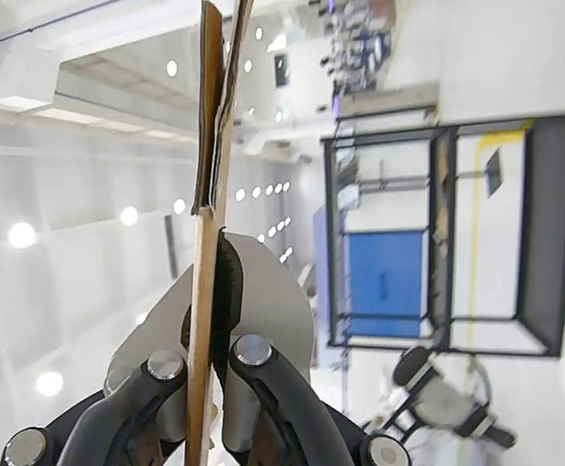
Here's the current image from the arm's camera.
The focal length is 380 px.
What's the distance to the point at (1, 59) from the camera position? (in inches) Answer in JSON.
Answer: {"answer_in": 112.4}
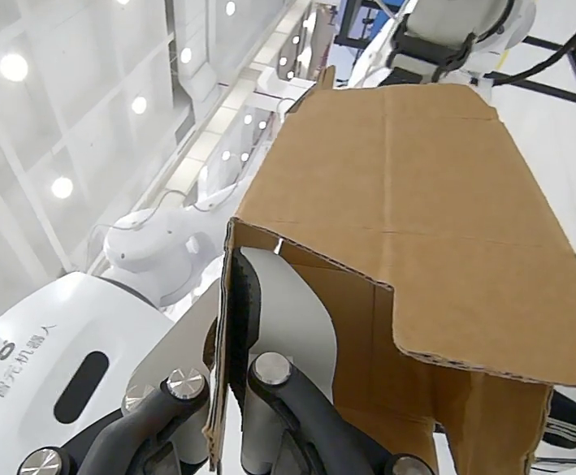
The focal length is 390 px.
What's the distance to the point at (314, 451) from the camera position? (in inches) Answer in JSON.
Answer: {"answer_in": 2.7}
